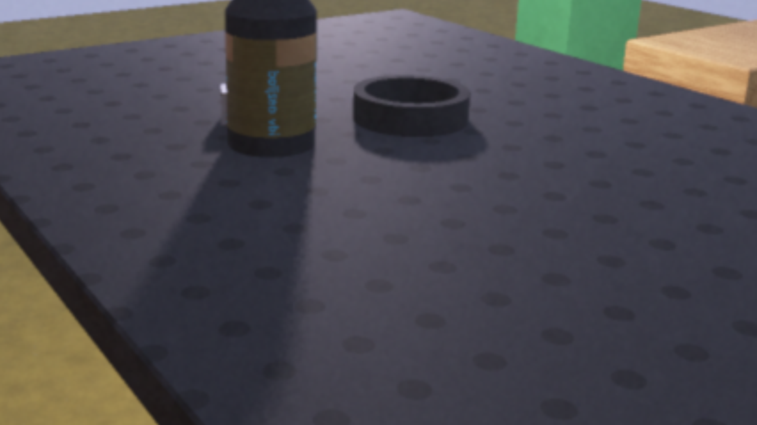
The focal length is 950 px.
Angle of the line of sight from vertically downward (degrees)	67°
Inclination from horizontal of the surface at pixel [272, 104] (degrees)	90°
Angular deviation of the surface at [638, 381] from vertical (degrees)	90°
